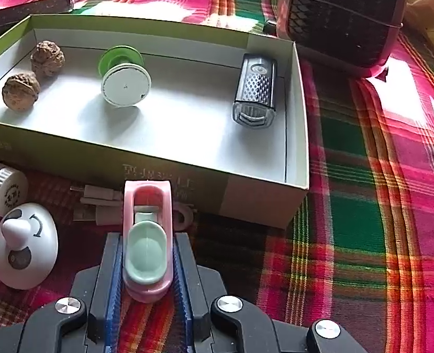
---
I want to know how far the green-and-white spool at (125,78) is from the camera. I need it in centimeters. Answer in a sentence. Along the camera's viewing axis, the green-and-white spool at (125,78) is 19.5 centimetres out.
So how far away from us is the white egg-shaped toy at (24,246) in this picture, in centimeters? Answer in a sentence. The white egg-shaped toy at (24,246) has a depth from the camera of 12.1 centimetres.
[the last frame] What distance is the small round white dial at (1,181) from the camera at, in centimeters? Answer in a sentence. From where the picture was taken, the small round white dial at (1,181) is about 13.2 centimetres away.
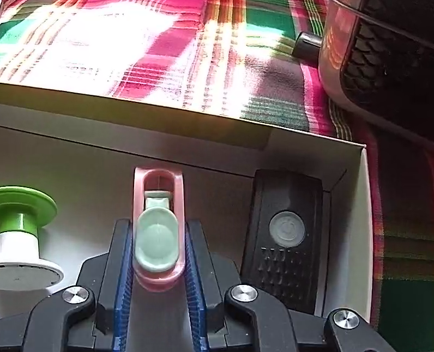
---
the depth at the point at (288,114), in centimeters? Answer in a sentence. The camera sees the point at (288,114) at a depth of 17.4 centimetres.
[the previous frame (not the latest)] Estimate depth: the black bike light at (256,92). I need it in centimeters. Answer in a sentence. In camera coordinates, the black bike light at (256,92) has a depth of 20.3 centimetres.
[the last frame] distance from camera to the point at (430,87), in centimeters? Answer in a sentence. The distance from the camera to the point at (430,87) is 13.1 centimetres.
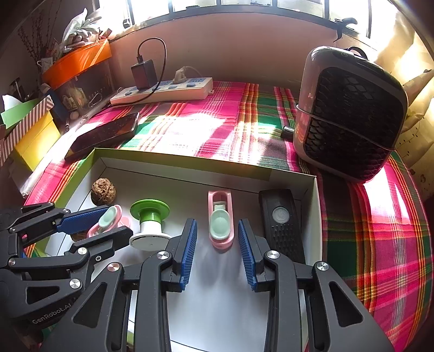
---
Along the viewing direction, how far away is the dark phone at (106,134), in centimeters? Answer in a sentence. In this image, the depth of the dark phone at (106,134) is roughly 23.0 centimetres.
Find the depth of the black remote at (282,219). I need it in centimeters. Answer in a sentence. The range from the camera to the black remote at (282,219) is 10.9 centimetres.
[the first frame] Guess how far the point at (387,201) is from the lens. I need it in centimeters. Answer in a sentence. From the look of it, the point at (387,201) is 19.2 centimetres from the camera.
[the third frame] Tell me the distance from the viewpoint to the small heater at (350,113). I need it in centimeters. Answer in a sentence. The small heater at (350,113) has a depth from the camera of 10.0 centimetres.
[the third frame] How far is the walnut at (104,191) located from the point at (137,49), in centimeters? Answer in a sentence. The real-world distance between the walnut at (104,191) and the point at (137,49) is approximately 49.7 centimetres.
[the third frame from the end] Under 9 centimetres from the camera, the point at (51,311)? Yes.
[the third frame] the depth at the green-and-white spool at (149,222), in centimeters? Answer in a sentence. The image puts the green-and-white spool at (149,222) at a depth of 11.2 centimetres.
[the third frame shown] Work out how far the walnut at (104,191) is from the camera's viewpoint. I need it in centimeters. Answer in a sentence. The walnut at (104,191) lies at roughly 13.8 centimetres from the camera.
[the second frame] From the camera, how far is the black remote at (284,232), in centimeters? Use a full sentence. The distance from the camera to the black remote at (284,232) comes out to 11.2 centimetres.
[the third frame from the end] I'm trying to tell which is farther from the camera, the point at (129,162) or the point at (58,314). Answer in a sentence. Between the point at (58,314) and the point at (129,162), the one that lies farther from the camera is the point at (129,162).
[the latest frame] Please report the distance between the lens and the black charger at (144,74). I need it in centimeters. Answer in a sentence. From the look of it, the black charger at (144,74) is 28.7 centimetres from the camera.
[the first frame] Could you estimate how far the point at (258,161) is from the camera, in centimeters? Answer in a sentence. From the lens, the point at (258,161) is about 19.7 centimetres away.
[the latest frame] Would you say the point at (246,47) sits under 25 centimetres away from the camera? No.
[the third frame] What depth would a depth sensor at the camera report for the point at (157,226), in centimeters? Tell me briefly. The depth of the point at (157,226) is 11.4 centimetres.
